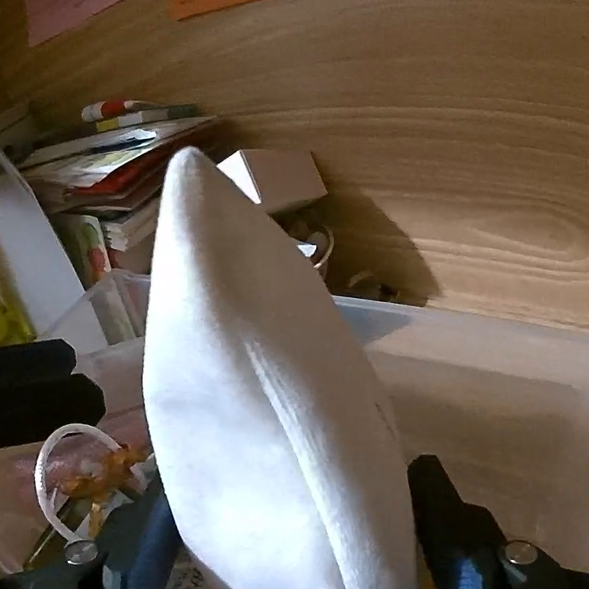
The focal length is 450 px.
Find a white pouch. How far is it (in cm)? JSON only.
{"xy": [262, 425], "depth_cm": 6.5}
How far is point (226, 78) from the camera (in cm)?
25.6
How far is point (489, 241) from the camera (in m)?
0.251
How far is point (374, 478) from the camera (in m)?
0.071
